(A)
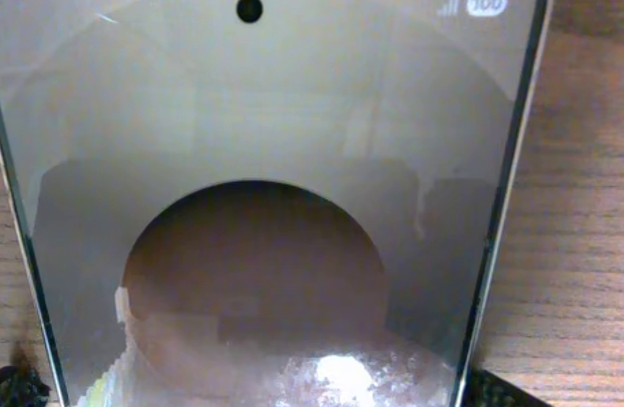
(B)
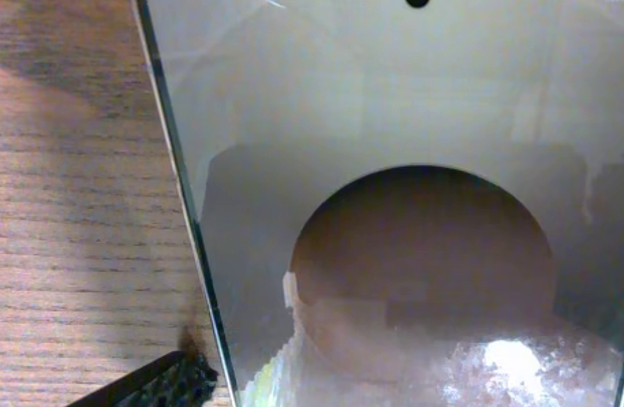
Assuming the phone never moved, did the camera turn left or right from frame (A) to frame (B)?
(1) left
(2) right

1

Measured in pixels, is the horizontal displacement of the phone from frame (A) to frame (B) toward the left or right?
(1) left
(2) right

2

